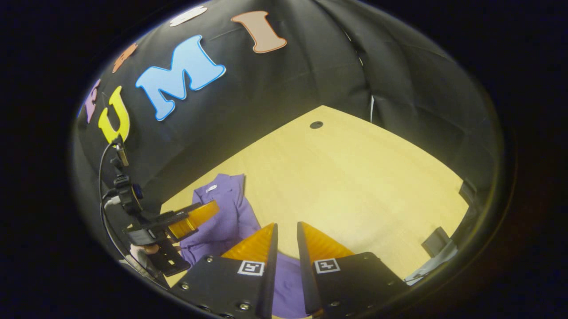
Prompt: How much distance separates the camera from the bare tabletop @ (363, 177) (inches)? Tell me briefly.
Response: Somewhere near 11.6 in.

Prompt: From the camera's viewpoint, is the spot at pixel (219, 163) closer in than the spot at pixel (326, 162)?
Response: no

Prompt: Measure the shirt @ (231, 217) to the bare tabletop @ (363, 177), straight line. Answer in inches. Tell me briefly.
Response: My estimate is 13.5 in.

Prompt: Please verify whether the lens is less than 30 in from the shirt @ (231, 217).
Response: yes

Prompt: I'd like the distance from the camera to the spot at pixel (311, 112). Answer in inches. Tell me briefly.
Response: Estimated at 25.7 in.

